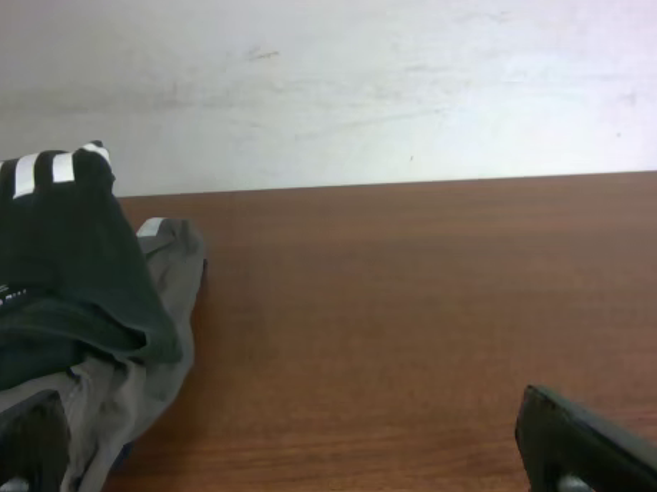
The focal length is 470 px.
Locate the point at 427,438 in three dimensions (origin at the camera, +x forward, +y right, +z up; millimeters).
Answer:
(287, 60, -118)

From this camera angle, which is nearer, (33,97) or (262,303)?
(262,303)

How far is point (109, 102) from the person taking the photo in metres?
0.558

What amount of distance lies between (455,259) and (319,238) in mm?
142

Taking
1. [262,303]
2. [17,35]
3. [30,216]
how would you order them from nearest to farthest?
[30,216]
[262,303]
[17,35]

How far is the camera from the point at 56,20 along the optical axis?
0.508m

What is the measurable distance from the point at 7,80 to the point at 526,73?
2.058ft

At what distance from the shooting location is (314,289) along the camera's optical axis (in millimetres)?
424

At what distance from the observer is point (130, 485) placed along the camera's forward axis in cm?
25.6

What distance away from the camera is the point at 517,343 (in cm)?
35.9

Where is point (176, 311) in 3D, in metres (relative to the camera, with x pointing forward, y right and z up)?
(0.325, -0.108, -0.047)

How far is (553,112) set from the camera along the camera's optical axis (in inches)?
23.59

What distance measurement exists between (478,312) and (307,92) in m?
0.334

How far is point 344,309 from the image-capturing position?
0.398 metres

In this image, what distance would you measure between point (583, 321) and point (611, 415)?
0.315 feet

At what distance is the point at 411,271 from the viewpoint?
448 millimetres

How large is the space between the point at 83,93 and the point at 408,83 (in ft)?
1.306

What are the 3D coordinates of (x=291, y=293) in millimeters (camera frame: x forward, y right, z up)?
(417, -34, -43)

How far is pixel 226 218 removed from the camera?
551 mm

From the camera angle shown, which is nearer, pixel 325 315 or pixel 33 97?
pixel 325 315

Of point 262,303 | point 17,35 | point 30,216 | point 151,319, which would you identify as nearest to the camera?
point 151,319

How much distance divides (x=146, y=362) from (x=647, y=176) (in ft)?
2.165

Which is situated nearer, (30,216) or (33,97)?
(30,216)
